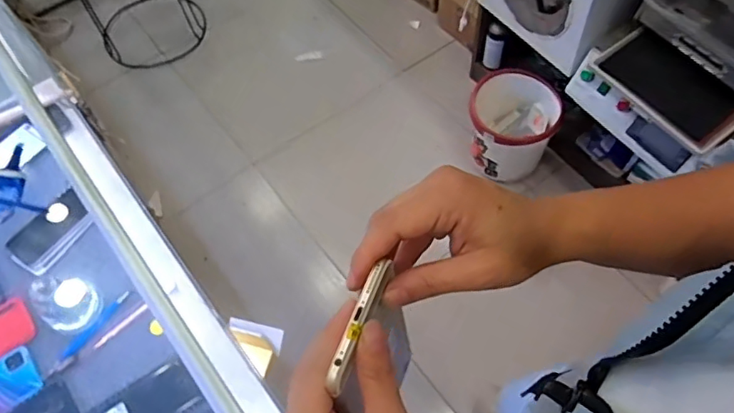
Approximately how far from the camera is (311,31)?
6.195 ft

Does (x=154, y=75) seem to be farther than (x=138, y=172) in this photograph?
Yes

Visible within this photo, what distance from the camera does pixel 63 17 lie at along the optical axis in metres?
1.98

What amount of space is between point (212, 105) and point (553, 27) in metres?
1.02

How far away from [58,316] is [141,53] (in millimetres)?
1320

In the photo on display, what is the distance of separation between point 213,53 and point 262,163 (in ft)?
1.42

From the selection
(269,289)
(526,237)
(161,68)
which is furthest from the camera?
(161,68)

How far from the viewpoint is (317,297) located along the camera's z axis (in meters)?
1.50

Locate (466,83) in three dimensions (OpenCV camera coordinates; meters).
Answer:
(0.321, -0.395, 1.784)

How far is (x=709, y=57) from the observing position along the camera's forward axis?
106.4 cm

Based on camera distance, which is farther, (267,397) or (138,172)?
(138,172)

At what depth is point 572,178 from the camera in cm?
158.9

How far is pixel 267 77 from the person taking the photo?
1817 mm

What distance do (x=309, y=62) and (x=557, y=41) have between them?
0.84m

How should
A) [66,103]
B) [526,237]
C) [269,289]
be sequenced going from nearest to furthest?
[526,237] → [66,103] → [269,289]

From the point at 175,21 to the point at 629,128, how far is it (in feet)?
4.84

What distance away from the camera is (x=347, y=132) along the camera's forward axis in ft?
5.71

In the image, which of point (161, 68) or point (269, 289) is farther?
point (161, 68)

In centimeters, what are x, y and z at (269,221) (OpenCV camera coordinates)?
(-27.5, 4.5, 160.4)

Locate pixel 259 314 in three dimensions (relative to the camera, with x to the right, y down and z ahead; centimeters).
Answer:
(-27.6, 28.0, 144.0)

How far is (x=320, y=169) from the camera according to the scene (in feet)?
5.55

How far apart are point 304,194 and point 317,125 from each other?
0.754 ft

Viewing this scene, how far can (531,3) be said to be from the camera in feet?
4.16
